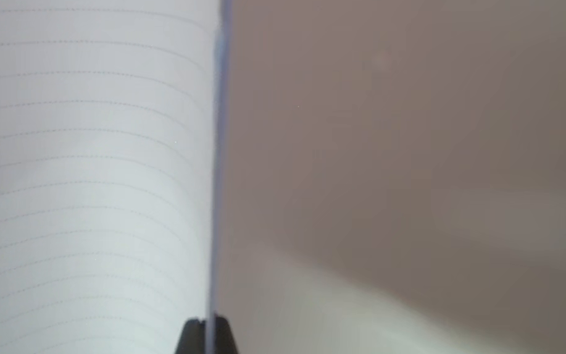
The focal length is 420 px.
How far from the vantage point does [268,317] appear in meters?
0.139

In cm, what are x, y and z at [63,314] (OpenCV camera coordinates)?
(-7.9, 4.6, 14.7)

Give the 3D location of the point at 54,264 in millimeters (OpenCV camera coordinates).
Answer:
(-78, 28, 136)

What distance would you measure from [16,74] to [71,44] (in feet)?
0.054

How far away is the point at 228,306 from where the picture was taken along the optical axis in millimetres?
144

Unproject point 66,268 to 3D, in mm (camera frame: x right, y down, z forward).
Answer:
(-75, 29, 139)

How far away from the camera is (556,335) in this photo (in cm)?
10.0

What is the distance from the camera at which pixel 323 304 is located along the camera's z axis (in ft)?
0.418

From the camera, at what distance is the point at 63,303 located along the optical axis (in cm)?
14.5

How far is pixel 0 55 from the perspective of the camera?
3.67 inches

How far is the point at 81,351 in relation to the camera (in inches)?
6.23

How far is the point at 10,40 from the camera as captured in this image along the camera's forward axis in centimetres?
9.3

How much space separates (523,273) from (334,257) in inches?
1.63

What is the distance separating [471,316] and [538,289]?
1.5cm

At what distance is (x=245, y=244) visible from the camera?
0.130 m
